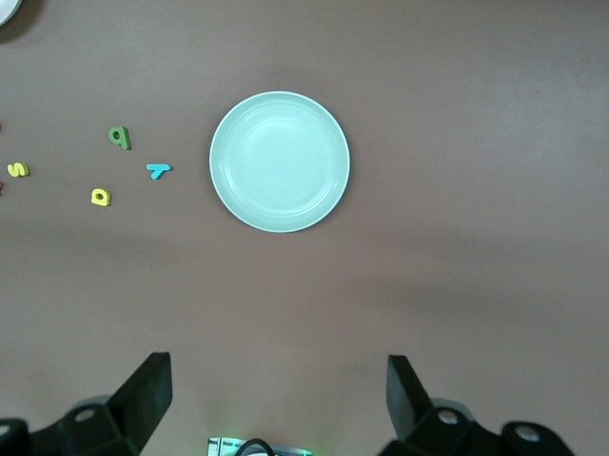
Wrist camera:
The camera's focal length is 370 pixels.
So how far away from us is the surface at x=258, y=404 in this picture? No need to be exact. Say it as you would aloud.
Twenty-six inches.
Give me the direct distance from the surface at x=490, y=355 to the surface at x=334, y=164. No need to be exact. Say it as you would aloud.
Sixteen inches.
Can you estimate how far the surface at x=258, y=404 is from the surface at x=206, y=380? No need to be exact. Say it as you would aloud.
Four inches.
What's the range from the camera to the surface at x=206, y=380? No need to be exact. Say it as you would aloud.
Twenty-five inches.
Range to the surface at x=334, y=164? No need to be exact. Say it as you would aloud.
Twenty-one inches.
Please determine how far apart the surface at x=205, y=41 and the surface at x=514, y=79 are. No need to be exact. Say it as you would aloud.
Seventeen inches.
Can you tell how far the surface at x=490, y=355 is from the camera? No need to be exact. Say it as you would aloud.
Twenty-four inches.
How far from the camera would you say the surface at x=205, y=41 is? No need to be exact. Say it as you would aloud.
Twenty inches.
